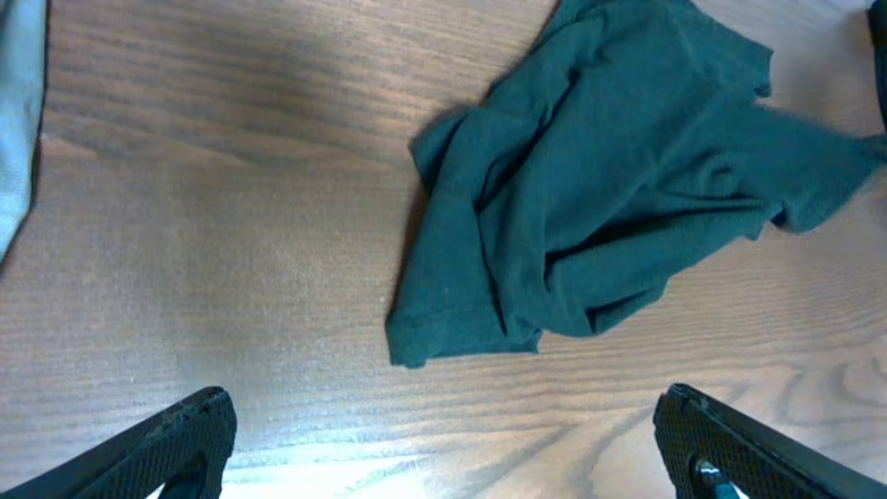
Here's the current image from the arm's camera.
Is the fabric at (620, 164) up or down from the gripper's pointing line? Down.
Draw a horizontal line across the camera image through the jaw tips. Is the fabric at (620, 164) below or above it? Above.
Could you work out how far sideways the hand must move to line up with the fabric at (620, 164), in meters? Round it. 0.14 m right.
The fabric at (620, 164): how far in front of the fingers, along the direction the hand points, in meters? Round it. 0.30 m.
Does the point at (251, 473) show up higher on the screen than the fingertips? No.
